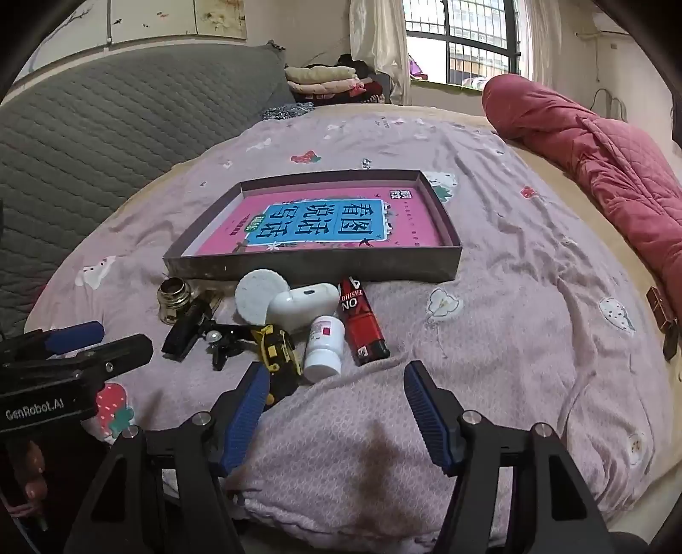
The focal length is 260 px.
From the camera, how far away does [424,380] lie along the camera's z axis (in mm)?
97

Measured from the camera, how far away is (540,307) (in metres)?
0.19

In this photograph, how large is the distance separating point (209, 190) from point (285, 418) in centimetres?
47.9

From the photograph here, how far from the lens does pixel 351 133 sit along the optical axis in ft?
2.11

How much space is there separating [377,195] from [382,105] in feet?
4.72

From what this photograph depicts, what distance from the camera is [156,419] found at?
14.8 cm

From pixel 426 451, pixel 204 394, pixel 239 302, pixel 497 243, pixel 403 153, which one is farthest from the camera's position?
pixel 403 153

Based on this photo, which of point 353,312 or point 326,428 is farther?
point 353,312

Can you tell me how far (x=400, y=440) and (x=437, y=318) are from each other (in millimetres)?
98

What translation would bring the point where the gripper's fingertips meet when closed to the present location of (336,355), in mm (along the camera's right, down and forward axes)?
(-2, 3, 47)

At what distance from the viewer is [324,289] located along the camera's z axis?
19.6 cm

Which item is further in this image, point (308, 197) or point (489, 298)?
point (308, 197)

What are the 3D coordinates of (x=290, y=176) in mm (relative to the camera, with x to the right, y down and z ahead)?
(-79, -198, 389)

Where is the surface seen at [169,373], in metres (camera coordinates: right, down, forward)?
(-0.137, 0.062, 0.174)

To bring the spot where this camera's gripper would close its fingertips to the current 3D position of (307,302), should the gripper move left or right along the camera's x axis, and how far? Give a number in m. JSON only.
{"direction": "left", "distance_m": 0.023}

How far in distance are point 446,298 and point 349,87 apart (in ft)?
6.30

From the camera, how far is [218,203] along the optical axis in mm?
348

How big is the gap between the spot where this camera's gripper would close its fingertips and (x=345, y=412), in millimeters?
39

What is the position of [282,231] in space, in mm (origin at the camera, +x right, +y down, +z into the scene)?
(-67, -80, 303)

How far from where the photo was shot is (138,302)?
0.23 meters

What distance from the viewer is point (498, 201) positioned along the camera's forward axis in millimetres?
339

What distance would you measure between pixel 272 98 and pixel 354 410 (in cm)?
173.4

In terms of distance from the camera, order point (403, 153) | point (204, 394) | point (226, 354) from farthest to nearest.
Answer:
1. point (403, 153)
2. point (226, 354)
3. point (204, 394)

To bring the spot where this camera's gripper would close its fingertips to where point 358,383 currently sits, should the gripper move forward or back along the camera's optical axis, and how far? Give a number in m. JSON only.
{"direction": "forward", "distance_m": 0.041}

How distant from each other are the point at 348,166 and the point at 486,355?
447mm

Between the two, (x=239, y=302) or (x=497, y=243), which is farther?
(x=497, y=243)

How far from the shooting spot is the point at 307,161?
1.701ft
